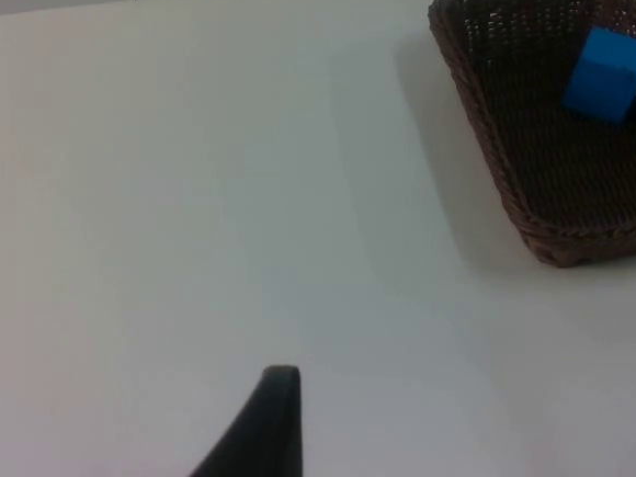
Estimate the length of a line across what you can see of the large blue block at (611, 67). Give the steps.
Real span ≈ 6.6 cm
Opposite edges: (594, 116), (623, 36)
Span in the image = sqrt((623 - 594)^2 + (116 - 36)^2) = 85 px
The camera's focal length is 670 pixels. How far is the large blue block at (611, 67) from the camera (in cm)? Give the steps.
Distance = focal length * real span / span in the image = 670 * 6.6 / 85 = 52.0 cm
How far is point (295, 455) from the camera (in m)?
0.139
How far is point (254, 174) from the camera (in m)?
0.553
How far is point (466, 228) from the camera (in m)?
0.509
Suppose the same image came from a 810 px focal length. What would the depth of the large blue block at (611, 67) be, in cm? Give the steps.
Distance = focal length * real span / span in the image = 810 * 6.6 / 85 = 62.9 cm
